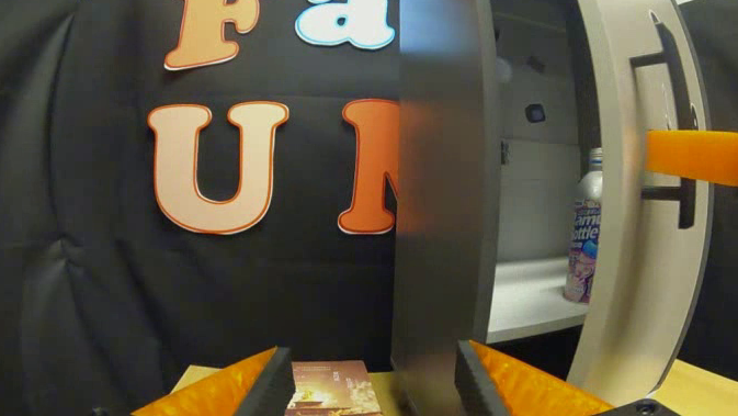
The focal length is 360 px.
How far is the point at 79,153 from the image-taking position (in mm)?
619

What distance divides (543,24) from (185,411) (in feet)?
2.732

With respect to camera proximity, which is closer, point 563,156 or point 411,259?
point 411,259

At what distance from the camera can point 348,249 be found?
0.722 meters

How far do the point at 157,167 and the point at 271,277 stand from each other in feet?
1.203

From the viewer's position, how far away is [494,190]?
0.271 metres

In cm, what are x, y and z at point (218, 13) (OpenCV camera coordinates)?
(-36.0, -51.3, 66.3)

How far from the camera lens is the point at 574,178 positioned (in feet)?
2.003

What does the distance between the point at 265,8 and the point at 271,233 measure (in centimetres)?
58.5

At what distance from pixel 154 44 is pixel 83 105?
248mm

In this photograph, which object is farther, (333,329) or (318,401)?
(333,329)

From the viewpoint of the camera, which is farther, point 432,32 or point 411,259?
point 411,259

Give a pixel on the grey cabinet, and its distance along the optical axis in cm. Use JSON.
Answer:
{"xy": [444, 155], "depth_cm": 36.5}

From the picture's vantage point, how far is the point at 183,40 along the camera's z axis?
2.153 ft

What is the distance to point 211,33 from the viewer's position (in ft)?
2.179

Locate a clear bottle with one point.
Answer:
(588, 226)

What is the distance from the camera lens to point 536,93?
591 millimetres

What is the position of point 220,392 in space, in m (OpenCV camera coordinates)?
(-0.053, 0.076, 0.103)

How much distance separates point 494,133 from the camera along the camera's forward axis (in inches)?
10.53
